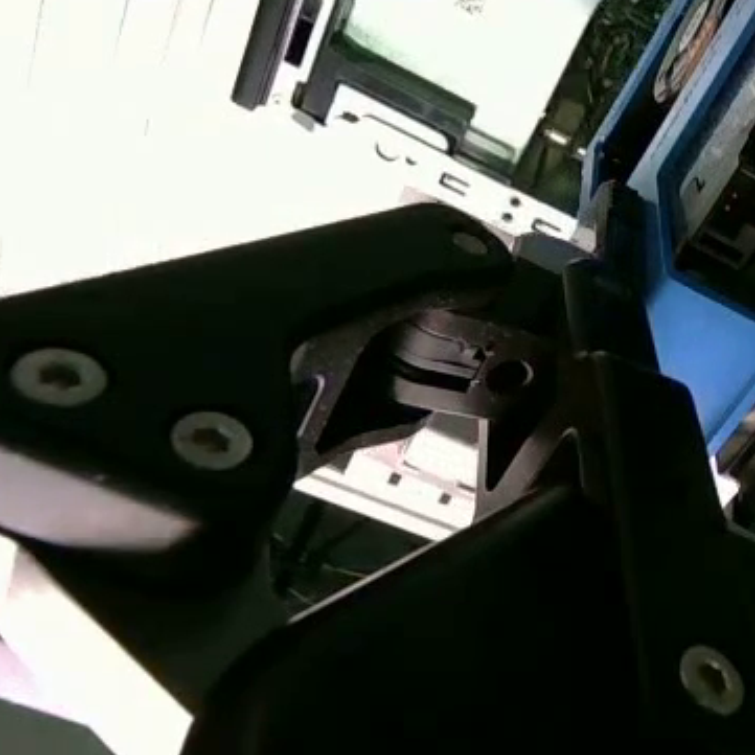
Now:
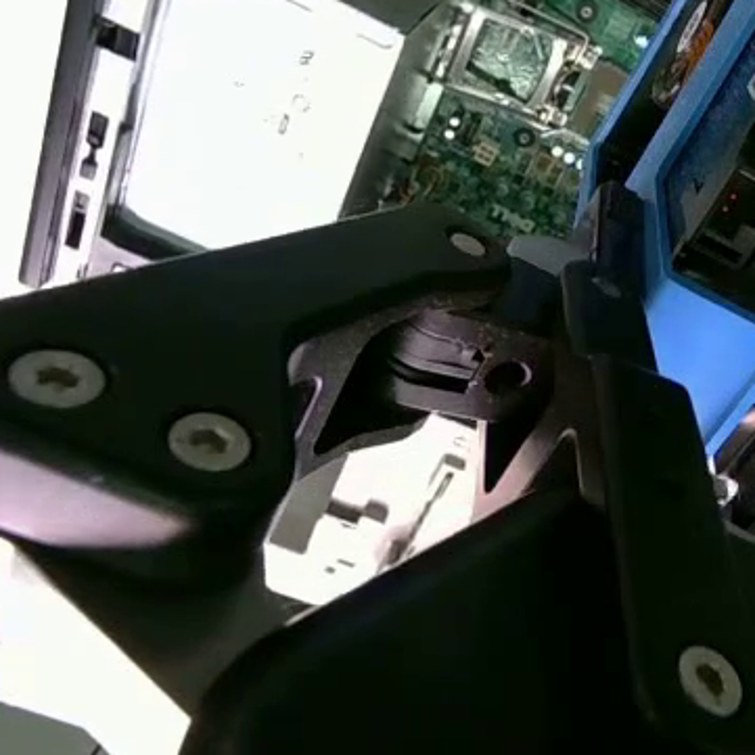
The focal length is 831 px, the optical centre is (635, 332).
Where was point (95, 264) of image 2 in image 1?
[314, 84]
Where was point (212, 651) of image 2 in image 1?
on the gripper
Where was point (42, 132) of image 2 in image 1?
out of view
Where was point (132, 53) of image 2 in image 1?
out of view
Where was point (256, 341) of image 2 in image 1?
on the gripper
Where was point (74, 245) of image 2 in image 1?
[295, 60]
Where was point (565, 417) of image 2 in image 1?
on the gripper
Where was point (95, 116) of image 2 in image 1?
out of view
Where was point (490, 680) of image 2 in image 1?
on the gripper
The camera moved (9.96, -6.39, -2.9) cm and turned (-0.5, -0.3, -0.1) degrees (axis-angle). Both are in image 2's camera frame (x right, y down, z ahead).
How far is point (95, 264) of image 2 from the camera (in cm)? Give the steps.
In image 1: (314, 84)
Lens distortion: small
Without the rotation = (314, 84) rotated by (0.5, 0.3, 0.1) degrees = (319, 76)
Shift in x = 319 - 95 = 224 px
Pixels from centre = 319 - 635 = -316 px
Depth = (focal length · move right - pixels from centre · move ahead) / shift = (831 · 9.96 - (-316) · (-2.9)) / 224 = (8276.76 - 916.4) / 224 = 7360.36 / 224 = 32.9 cm
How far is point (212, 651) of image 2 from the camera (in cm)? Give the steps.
In image 1: it moves with the camera, so can't triangulate
Estimated depth ≈ 6.3 cm
